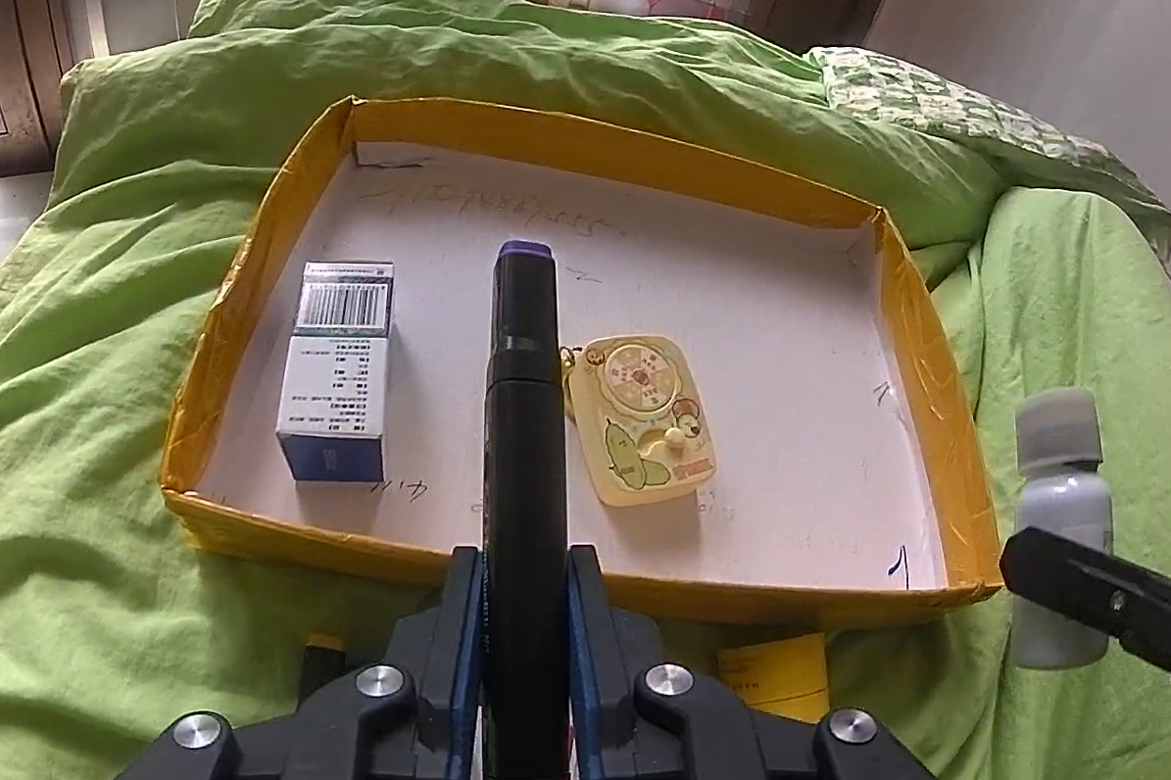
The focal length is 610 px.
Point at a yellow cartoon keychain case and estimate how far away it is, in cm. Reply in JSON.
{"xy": [644, 415], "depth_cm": 21.6}
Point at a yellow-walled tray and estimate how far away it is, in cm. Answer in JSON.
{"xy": [274, 256], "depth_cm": 22.8}
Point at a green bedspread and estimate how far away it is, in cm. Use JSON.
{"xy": [63, 471], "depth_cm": 17.0}
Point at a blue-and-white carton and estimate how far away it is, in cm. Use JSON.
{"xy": [342, 375], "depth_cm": 19.0}
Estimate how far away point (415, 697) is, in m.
0.07
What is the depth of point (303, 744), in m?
0.06
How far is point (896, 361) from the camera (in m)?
0.28
